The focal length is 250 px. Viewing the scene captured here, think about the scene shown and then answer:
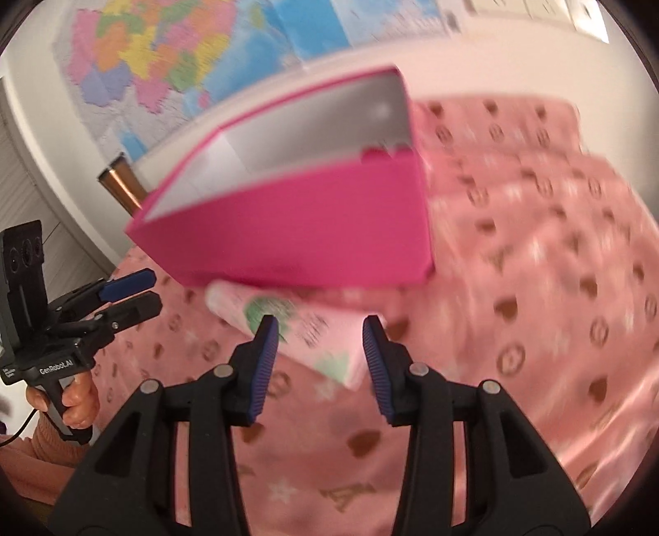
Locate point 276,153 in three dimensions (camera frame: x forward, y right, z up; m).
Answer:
(0.380, -0.070, 0.170)

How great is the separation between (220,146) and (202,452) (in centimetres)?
41.1

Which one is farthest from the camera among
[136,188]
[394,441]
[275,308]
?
[136,188]

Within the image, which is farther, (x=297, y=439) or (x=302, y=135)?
(x=302, y=135)

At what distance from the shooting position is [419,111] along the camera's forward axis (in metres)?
0.273

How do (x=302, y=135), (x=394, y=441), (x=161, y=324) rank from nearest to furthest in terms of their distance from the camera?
1. (x=394, y=441)
2. (x=161, y=324)
3. (x=302, y=135)

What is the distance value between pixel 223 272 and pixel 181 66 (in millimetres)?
397

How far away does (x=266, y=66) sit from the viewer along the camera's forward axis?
0.296 meters

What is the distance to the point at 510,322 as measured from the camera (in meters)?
0.122

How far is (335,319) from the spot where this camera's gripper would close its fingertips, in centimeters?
3.6

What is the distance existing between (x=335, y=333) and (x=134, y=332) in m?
0.286

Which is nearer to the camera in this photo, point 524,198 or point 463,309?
point 463,309

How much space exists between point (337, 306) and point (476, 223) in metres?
0.135

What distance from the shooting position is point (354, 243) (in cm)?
15.2

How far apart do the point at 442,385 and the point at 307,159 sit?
14.25 inches

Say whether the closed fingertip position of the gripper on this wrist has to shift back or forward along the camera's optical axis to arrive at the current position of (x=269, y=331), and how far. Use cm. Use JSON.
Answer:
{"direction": "back", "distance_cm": 2.7}

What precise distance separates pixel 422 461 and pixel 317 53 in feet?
1.315

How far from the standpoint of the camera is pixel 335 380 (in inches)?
5.86

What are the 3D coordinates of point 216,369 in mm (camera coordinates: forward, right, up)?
(76, -35, -38)

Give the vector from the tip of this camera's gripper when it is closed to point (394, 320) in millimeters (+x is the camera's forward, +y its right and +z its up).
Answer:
(33, 49, -5)

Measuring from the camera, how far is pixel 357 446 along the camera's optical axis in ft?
0.368

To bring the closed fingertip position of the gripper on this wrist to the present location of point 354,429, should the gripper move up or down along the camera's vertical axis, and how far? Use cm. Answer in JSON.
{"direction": "down", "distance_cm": 6.2}

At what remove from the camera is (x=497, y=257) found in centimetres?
15.4

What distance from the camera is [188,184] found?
306 mm

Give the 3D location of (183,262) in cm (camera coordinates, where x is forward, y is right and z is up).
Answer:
(23.3, -14.0, -0.4)

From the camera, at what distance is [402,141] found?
0.304 metres

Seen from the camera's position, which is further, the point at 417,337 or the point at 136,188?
the point at 136,188
